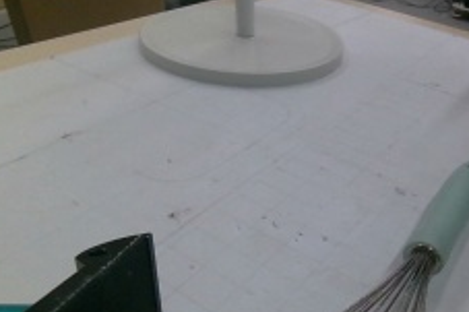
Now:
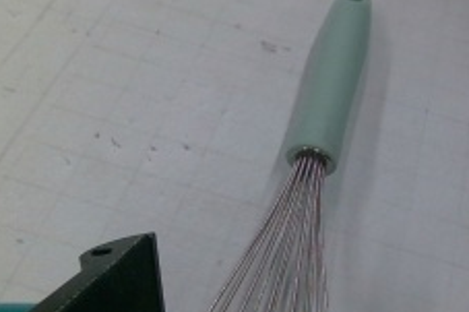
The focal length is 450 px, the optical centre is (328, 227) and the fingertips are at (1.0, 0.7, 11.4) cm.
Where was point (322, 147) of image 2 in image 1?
[435, 247]
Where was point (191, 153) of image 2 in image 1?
[327, 243]
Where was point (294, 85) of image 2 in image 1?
[416, 217]
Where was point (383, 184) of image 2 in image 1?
out of view
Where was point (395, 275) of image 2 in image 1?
out of view
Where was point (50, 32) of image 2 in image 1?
[252, 156]
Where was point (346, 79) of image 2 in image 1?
[459, 212]
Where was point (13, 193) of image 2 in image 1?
[197, 237]
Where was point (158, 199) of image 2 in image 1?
[295, 265]
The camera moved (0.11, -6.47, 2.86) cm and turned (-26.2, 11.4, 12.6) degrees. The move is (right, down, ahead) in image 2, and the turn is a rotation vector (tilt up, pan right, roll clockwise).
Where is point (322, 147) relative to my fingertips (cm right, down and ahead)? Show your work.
Match in image 1: (435, 247)
Lens distortion: small
Without the rotation = (435, 247) rotated by (26.2, -11.4, -12.6) degrees = (326, 17)
Parallax in y = 17 − 147 = -130 px
Pixels from centre = 17 − 227 = -210 px
Depth = (focal length × move down − pixels from centre × move ahead) ÷ parallax = (450 × (-6.47) − (-210) × 2.86) ÷ (-130) = (-2911.5 − (-600.6)) ÷ (-130) = -2310.9 ÷ (-130) = 17.8 cm
Right of the camera = (x − centre x) × depth ÷ focal length = (322 − 328) × 17.8 ÷ 450 = -0.2 cm
Down from the camera = (y − centre y) × depth ÷ focal length = (147 − 227) × 17.8 ÷ 450 = -3.2 cm
From the fingertips = (right, down, depth) − fingertips = (-0.2, -3.2, 17.8) − (1.0, 0.7, 11.4) = (-1.2, -3.9, 6.4) cm
Between the fingers? no
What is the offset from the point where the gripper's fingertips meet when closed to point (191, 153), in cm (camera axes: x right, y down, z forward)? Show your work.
Match in image 1: (327, 243)
Lens distortion: small
Without the rotation = (327, 243) rotated by (26.2, -11.4, -12.6) degrees = (210, 35)
Parallax in y = 35 − 153 = -118 px
Pixels from centre = 35 − 227 = -192 px
Depth = (focal length × move down − pixels from centre × move ahead) ÷ parallax = (450 × (-6.47) − (-192) × 2.86) ÷ (-118) = (-2911.5 − (-549.12)) ÷ (-118) = -2362.38 ÷ (-118) = 20.0 cm
Right of the camera = (x − centre x) × depth ÷ focal length = (191 − 328) × 20.0 ÷ 450 = -6.1 cm
Down from the camera = (y − centre y) × depth ÷ focal length = (153 − 227) × 20.0 ÷ 450 = -3.3 cm
From the fingertips = (right, down, depth) − fingertips = (-6.1, -3.3, 20.0) − (1.0, 0.7, 11.4) = (-7.1, -4.0, 8.6) cm
Between the fingers? no
